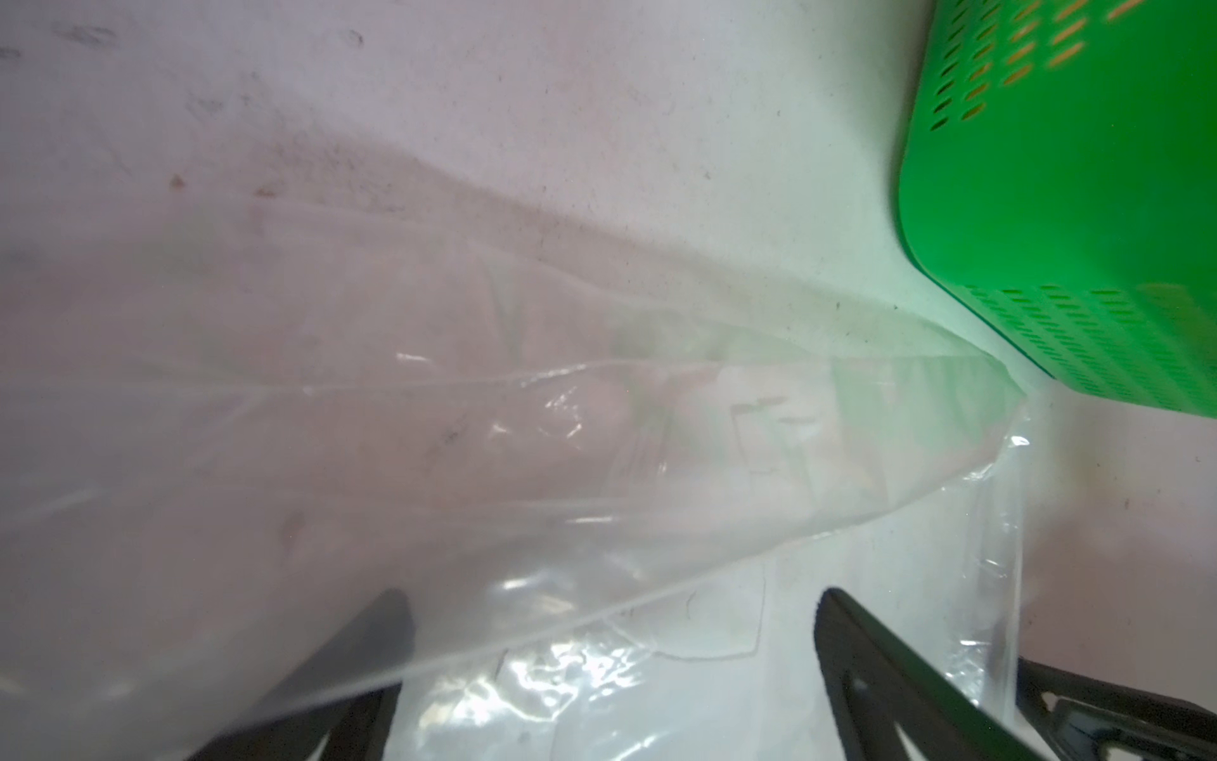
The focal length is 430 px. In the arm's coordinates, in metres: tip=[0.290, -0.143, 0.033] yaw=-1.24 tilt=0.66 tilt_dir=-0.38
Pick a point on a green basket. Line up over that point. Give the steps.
Green basket: at (1058, 175)
Spot straight below the gripper: (569, 577)
Gap right in the image ≈ 0.127 m
Gap up in the image ≈ 0.103 m
Image right, in the arm's axes = (cos(yaw), sin(yaw)) = (cos(-1.24), sin(-1.24)) = (0.325, -0.946)
Image up, in the arm's axes = (-sin(yaw), cos(yaw)) = (0.946, 0.325)
Move = gap right * image right + gap up * image up = 0.127 * (0.325, -0.946) + 0.103 * (0.946, 0.325) = (0.139, -0.087) m
Goal = tip + move = (0.290, -0.143) + (0.139, -0.087) = (0.429, -0.230) m
Length of the move = sqrt(0.139^2 + (-0.087)^2) = 0.164 m
Lined up before the move (within 0.02 m)? 0.164 >= 0.02, so no
